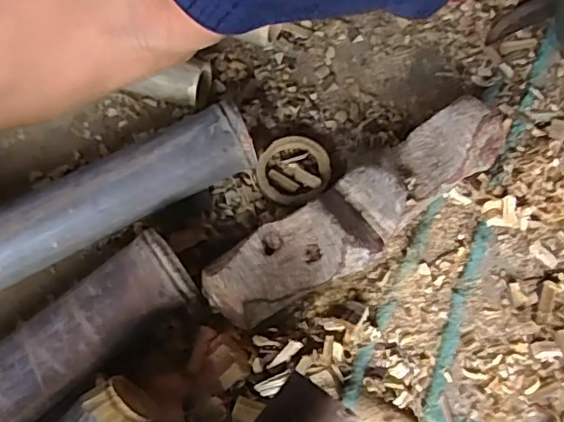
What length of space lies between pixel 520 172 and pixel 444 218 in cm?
9.4

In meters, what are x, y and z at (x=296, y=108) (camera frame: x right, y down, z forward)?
(0.016, -0.116, 0.635)

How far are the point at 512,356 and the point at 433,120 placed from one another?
246 mm

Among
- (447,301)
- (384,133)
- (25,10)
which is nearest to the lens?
(25,10)

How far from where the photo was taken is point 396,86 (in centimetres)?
64.8

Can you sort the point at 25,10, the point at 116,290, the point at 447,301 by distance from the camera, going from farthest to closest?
the point at 447,301 → the point at 116,290 → the point at 25,10

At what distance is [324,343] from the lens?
54.7 centimetres

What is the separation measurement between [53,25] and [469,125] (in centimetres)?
42.7

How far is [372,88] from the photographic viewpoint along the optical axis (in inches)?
25.42

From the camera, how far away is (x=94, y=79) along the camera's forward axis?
10.52 inches

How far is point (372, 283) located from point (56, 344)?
303 millimetres

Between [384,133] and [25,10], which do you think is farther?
[384,133]

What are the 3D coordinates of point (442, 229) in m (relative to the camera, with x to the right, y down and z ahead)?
(0.167, 0.019, 0.586)

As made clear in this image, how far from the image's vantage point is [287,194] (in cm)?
59.4

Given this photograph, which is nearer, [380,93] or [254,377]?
[254,377]

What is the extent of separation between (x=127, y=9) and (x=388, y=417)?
0.424m

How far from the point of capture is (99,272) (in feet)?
1.679

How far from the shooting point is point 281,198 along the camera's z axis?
0.584 meters

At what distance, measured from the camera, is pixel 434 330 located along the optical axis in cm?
55.5

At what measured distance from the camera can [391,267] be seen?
576 mm

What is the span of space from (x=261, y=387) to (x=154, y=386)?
0.100 m

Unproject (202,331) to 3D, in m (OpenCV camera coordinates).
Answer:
(-0.078, 0.117, 0.549)

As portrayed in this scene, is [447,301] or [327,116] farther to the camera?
[327,116]
